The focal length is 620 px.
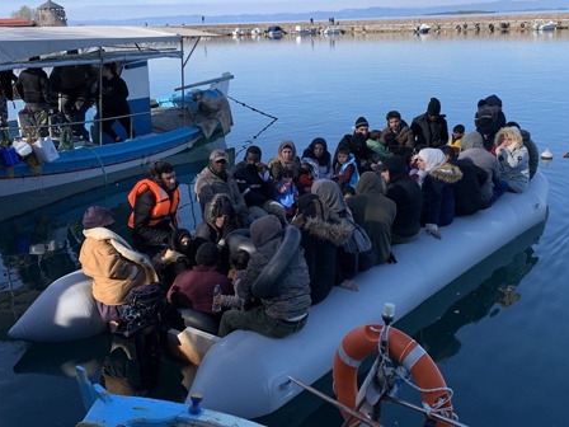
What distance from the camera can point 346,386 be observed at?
4770mm

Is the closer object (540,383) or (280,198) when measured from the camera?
(540,383)

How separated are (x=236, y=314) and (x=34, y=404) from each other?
188 cm

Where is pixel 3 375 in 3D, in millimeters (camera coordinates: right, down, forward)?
(-2573, 1484, 5866)

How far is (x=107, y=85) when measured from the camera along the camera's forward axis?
12318 mm

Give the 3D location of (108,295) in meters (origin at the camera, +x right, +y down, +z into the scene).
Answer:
(-1.64, 0.77, 5.92)

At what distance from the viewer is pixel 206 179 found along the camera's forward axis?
7217 millimetres

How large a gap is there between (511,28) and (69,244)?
66.4 m

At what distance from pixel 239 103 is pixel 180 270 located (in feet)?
47.2

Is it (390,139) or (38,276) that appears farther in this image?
(390,139)

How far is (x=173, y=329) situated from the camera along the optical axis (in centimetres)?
578

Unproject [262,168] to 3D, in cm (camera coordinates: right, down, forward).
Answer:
(-28, -57, 792)

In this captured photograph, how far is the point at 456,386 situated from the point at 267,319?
1.89 metres

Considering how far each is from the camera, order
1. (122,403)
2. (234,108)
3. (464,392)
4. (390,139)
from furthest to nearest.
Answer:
(234,108) > (390,139) > (464,392) > (122,403)

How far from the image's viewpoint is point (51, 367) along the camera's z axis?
5989 millimetres

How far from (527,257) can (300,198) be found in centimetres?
442

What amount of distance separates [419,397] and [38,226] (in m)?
7.33

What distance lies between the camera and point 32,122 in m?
12.4

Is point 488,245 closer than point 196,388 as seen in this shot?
No

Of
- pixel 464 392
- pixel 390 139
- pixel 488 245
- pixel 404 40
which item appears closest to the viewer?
pixel 464 392

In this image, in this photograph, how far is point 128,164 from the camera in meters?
13.1

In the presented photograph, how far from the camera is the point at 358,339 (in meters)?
4.42

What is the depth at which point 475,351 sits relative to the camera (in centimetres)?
619
